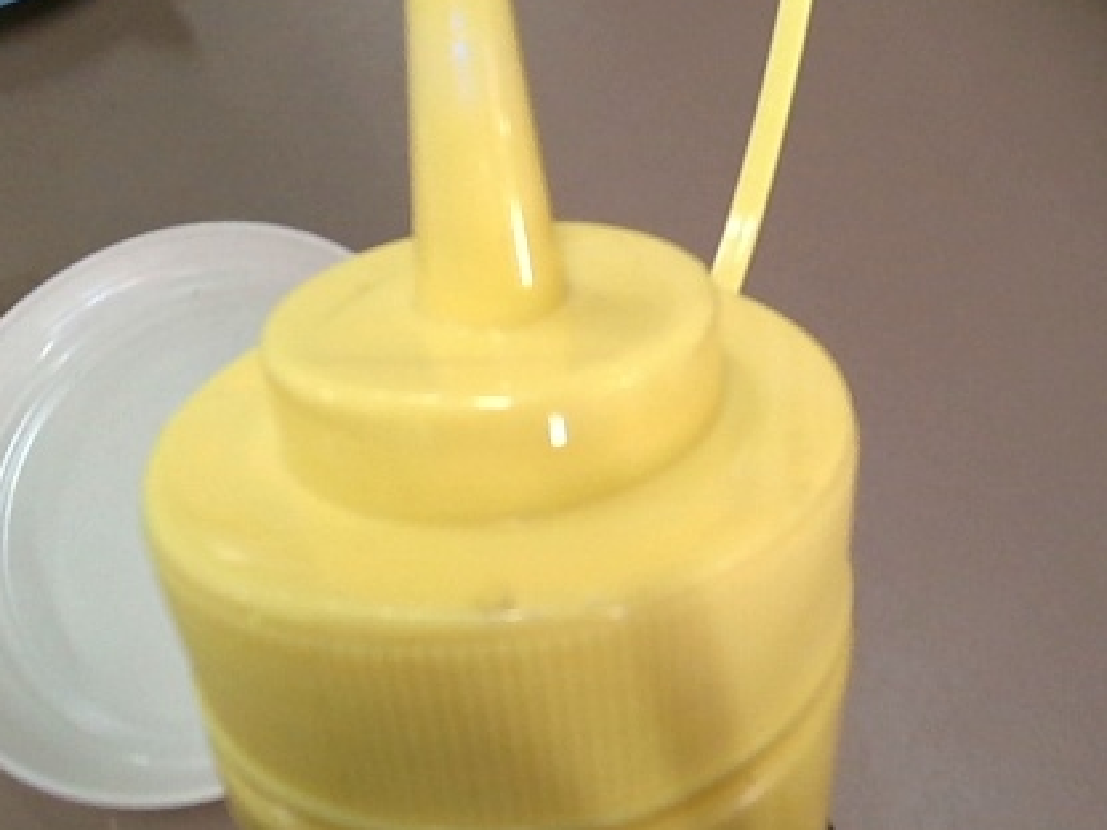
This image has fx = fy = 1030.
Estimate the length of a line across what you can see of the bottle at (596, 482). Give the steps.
Real size ≈ 5.2 cm
Endpoints: (147, 482), (852, 482)
Apparent size = 852 − 147 = 705 px
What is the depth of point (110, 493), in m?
0.36
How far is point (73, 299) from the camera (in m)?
0.37
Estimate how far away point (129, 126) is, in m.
0.41
